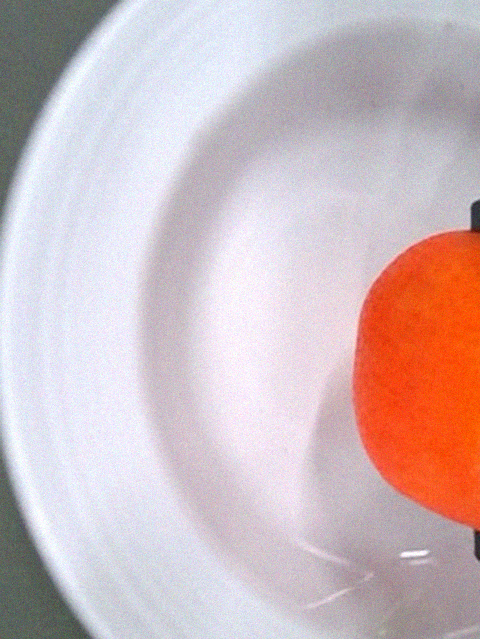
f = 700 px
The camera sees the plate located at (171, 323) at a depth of seventeen centimetres.
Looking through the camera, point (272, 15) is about seventeen centimetres away.
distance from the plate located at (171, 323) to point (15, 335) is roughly four centimetres
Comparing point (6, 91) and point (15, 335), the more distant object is point (6, 91).
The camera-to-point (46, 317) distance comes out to fifteen centimetres.
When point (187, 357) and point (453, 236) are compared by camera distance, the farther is point (187, 357).
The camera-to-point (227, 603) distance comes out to seventeen centimetres.
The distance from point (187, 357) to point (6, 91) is eight centimetres.
